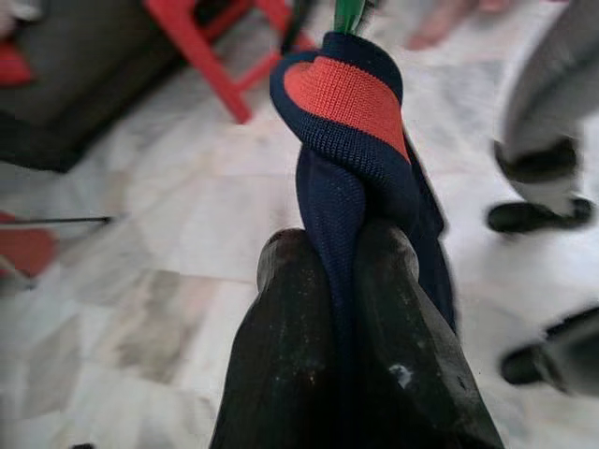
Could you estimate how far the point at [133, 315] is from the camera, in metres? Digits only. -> 1.120
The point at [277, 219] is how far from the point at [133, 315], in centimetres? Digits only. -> 52.5
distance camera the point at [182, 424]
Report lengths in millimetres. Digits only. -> 952
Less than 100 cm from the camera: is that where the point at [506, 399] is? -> yes
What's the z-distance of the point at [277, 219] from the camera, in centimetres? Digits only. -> 102.9
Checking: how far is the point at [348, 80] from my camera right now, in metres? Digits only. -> 0.082
